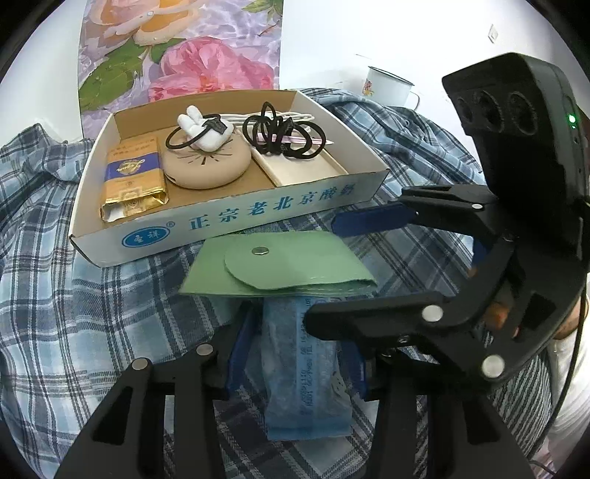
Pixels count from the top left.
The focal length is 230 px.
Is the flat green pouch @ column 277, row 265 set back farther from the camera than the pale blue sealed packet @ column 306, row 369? yes
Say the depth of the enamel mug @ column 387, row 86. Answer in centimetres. Somewhere near 33.5 centimetres.
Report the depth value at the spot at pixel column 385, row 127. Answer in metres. The camera is 0.268 metres from the spot at pixel column 385, row 127.
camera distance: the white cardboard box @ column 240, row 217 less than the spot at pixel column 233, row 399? no
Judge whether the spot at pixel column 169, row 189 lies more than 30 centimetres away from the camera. no
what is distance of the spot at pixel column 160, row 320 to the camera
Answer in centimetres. 11.2 centimetres.
